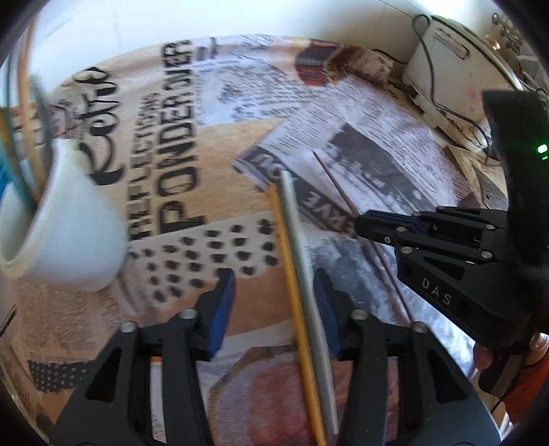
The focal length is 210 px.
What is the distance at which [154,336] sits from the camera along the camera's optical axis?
6.5 cm

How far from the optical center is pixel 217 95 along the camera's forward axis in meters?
0.222

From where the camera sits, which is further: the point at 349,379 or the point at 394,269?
the point at 394,269

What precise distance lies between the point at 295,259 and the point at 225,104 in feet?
0.630

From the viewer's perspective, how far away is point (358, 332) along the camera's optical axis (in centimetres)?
6.7

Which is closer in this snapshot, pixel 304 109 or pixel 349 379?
pixel 349 379

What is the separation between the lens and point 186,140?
0.188 meters

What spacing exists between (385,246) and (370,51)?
35.6cm

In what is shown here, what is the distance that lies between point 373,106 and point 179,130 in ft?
0.903

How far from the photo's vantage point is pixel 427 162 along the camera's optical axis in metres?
0.237

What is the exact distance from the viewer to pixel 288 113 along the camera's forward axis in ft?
0.729

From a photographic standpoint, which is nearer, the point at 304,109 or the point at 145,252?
the point at 145,252

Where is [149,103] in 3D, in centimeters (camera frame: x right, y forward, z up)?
(-16.3, 20.7, 15.3)

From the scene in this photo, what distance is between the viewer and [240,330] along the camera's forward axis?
0.132 meters

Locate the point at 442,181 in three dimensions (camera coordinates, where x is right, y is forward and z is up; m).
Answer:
(0.239, 0.228, 0.056)

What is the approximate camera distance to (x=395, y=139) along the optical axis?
24.2cm

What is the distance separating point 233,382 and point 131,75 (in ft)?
1.278

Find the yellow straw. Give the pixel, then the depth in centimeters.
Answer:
(291, 274), 15.1 centimeters
